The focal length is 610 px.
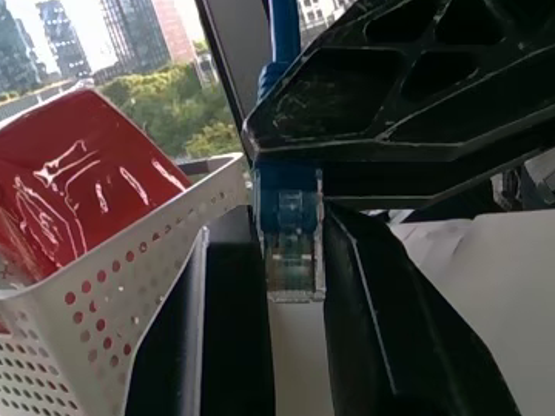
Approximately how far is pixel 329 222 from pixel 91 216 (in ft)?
1.318

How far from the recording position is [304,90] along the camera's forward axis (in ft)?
0.295

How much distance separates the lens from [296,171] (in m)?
0.090

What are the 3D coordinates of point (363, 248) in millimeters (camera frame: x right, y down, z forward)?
(11, 5, 80)

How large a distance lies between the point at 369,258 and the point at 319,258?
1.3 cm

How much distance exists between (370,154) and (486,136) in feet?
0.053

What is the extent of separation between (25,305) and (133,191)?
0.147m

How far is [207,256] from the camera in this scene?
79 millimetres

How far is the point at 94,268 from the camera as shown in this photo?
15.74 inches

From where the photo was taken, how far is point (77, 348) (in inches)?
15.16

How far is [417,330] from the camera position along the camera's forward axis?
0.068 m

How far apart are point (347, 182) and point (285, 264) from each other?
0.018m

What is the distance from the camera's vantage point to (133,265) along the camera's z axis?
0.427 meters

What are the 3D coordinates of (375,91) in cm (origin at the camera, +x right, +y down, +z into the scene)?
(1.4, -1.7, 8.8)

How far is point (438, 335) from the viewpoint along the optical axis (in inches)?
2.70

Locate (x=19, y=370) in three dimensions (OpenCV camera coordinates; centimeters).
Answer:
(-17.4, 11.0, 40.2)

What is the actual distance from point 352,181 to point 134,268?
0.350 metres

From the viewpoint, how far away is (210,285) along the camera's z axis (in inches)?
2.92
